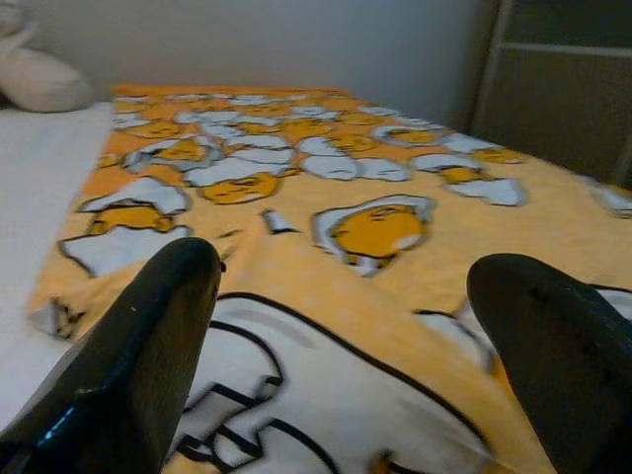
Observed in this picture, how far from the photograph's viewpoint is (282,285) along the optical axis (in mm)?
333

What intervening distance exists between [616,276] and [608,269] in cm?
1.3

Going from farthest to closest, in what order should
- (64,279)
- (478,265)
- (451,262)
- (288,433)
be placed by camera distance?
(451,262), (64,279), (288,433), (478,265)

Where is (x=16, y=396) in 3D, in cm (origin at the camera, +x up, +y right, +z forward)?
(-11.8, -21.7, 29.3)

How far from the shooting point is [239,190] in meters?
0.620

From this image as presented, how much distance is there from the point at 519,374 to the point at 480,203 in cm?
56.4

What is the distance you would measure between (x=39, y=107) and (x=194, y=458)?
3.548 ft

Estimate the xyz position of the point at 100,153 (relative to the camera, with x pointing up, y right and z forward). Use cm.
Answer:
(15.4, -40.8, 76.1)

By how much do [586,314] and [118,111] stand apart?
1170mm

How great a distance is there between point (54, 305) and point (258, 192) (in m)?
0.330

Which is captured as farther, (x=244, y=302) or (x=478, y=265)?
(x=244, y=302)

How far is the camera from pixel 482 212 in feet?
1.907

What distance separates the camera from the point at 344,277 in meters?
0.348

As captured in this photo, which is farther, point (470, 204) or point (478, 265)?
point (470, 204)

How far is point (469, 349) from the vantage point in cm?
37.5

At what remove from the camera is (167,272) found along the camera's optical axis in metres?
0.081

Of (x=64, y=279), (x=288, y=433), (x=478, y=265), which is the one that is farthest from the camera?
(x=64, y=279)

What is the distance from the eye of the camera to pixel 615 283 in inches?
18.33

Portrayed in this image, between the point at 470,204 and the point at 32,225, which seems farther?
the point at 470,204

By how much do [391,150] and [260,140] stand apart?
27.9 centimetres

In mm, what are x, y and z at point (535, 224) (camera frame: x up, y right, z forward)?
(14, 309, 556)

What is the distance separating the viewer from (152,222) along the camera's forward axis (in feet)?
1.684

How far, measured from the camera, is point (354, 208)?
1.891 ft
